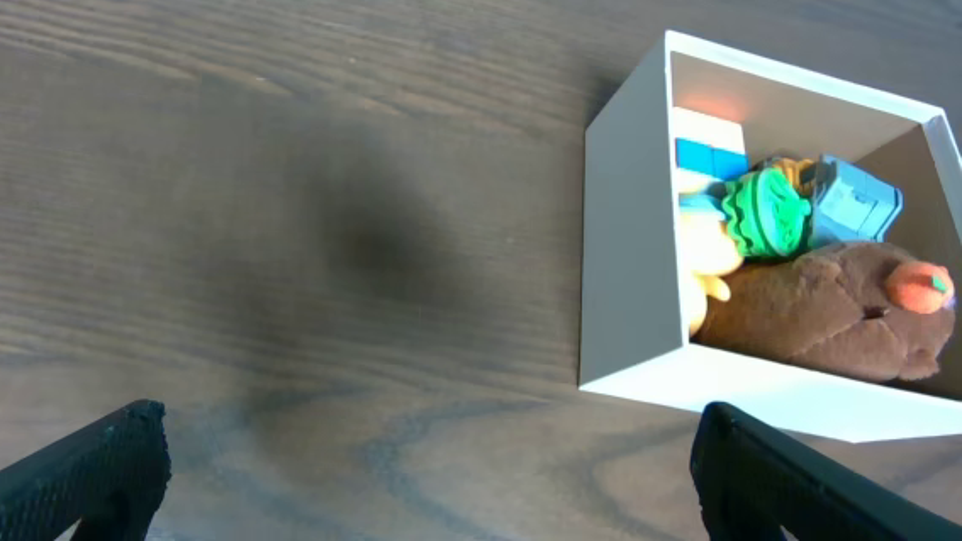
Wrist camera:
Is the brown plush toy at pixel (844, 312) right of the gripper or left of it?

right

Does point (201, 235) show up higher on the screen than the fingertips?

yes

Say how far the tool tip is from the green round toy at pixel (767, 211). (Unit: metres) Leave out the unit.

0.290

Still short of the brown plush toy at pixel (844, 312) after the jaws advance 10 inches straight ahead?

no

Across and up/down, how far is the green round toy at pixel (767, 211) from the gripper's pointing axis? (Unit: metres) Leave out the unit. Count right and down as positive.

(0.193, 0.049)

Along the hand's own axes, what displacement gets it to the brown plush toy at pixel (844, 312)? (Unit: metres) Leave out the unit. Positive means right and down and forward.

(0.201, 0.074, 0.147)

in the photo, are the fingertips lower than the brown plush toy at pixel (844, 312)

yes

